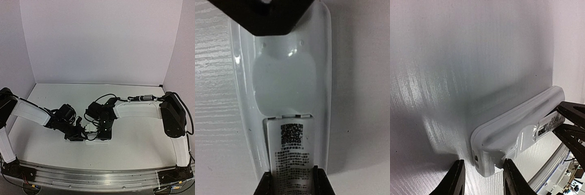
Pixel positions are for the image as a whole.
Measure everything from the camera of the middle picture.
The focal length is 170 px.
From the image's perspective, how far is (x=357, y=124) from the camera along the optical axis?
11.5 cm

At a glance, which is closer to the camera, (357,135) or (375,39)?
(375,39)

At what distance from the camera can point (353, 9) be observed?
85 mm

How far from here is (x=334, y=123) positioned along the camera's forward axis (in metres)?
0.112

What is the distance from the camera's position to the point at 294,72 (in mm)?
76

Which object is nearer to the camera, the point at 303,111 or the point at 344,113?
the point at 303,111

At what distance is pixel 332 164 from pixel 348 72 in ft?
0.244

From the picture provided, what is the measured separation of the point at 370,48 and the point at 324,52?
0.036m

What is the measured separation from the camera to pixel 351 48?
9.4cm

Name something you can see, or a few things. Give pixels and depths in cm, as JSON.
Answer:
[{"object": "shallow smooth hollow", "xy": [284, 78], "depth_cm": 7.6}, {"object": "labelled cover", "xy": [291, 159], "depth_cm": 8.6}]

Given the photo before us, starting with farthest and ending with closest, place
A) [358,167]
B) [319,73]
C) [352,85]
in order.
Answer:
[358,167]
[352,85]
[319,73]

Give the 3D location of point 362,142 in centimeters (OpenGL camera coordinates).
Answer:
(5.4, -3.5, -12.3)

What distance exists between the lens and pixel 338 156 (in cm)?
12.5

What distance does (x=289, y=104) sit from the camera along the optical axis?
0.264 ft

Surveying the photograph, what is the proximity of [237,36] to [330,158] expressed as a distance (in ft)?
0.352

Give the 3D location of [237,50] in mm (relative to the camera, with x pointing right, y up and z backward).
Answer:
(-30, 25, -86)

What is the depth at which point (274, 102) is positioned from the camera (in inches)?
3.16

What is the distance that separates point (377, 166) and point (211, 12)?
0.177 metres
